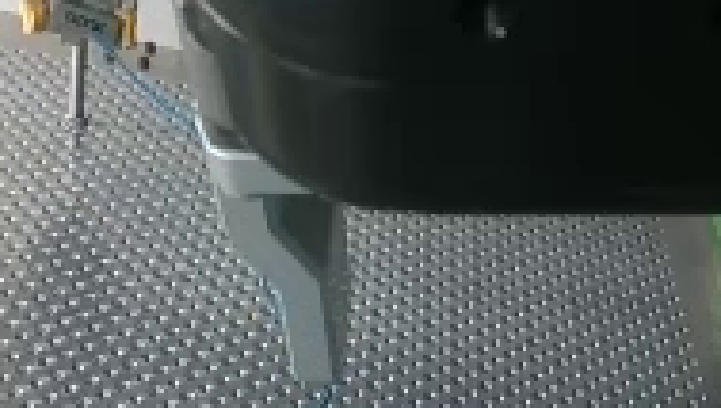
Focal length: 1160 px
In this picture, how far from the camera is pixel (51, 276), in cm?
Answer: It's roughly 82.3 centimeters from the lens.
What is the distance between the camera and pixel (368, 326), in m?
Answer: It's roughly 0.842 meters from the lens.
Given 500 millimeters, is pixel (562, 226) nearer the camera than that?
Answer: no
